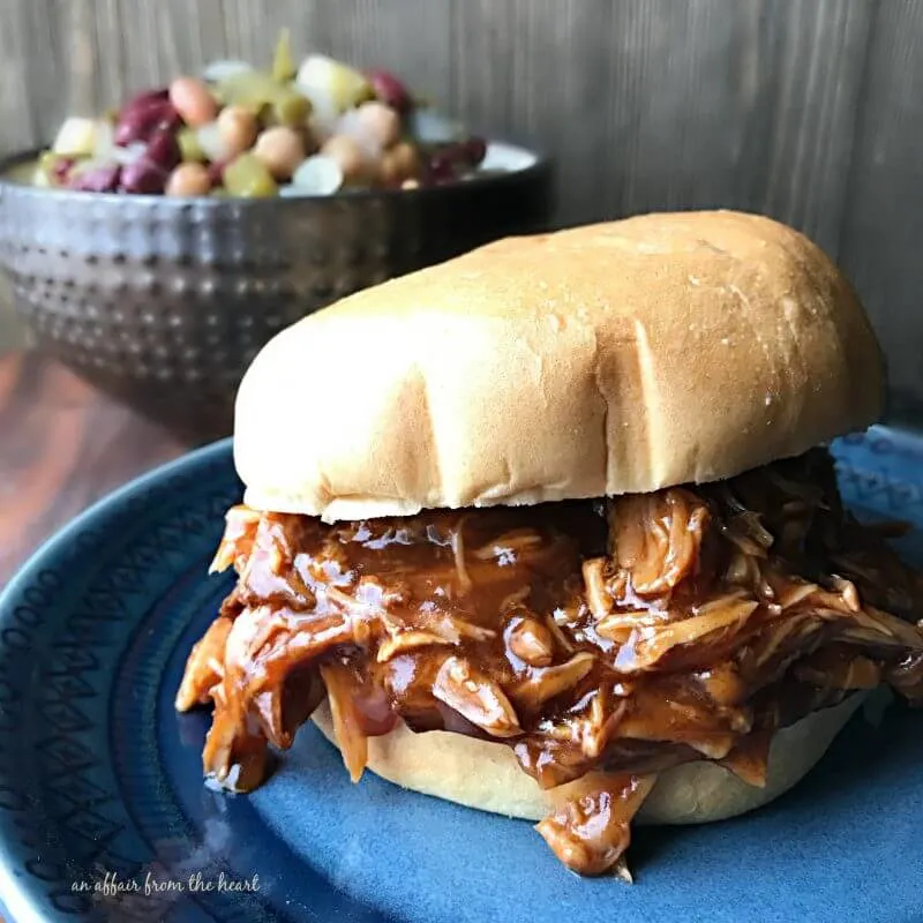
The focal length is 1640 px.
Prompt: Give an estimate of the distance between point 96,683 and the white hamburger bun at 562,373. In cm, please. Number only.
Response: 10.7

Prompt: Give an estimate of the distance between the bun bottom at 525,798 and point 471,763. In cm, please. Number only.
Response: 1.1

Prompt: Give an estimate of the distance between point 782,639 and point 696,624. In cm, please. Number only.
Response: 1.5

Prompt: The white hamburger bun at 562,373 is how far from the camera in cm? Number only.
Response: 25.7

Prompt: Could you estimate how far the bun bottom at 525,798 is from the camera in cm? Number only.
Response: 27.5

Prompt: How far away does point 96,683 sit from the point where this was shot in cm? Number only.
Response: 29.9

Prompt: What's the range from the camera to point 471,763 in cm? Number only.
Response: 27.5

Prompt: What distance is point 696,624 from the camera at in cm? Number only.
Response: 25.7

